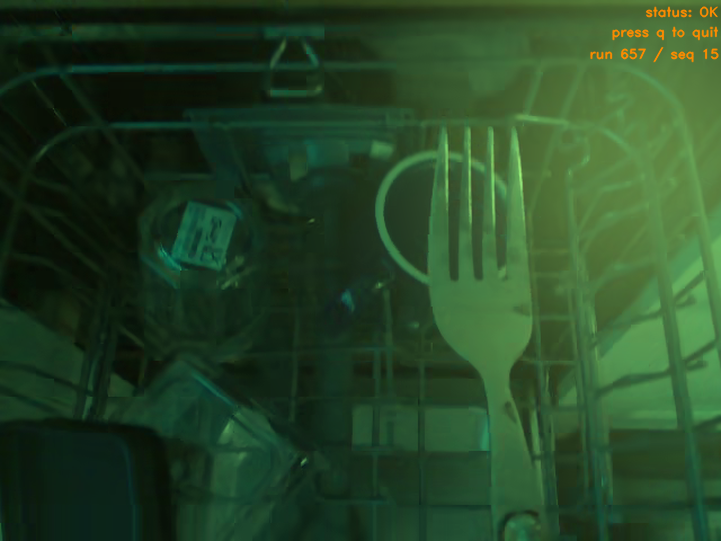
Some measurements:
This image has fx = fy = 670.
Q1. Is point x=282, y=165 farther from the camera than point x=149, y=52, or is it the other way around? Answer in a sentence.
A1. Between point x=149, y=52 and point x=282, y=165, the one that lies farther from the camera is point x=282, y=165.

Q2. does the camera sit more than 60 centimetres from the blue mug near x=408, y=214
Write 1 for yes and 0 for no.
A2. 0

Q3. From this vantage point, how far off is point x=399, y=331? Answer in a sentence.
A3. Point x=399, y=331 lies at roughly 42.7 centimetres from the camera.

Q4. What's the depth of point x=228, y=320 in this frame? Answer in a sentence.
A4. The picture puts point x=228, y=320 at a depth of 38.8 centimetres.

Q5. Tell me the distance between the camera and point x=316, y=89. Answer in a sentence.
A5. Point x=316, y=89 appears at a camera distance of 37.8 centimetres.

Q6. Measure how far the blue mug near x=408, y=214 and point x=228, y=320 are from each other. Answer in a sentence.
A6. Measured point to point, the blue mug near x=408, y=214 and point x=228, y=320 are 12.1 centimetres apart.

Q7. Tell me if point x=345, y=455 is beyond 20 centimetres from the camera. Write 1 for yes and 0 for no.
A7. 1

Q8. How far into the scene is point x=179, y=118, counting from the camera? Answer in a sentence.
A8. Judging by eye, point x=179, y=118 is 42.2 centimetres from the camera.

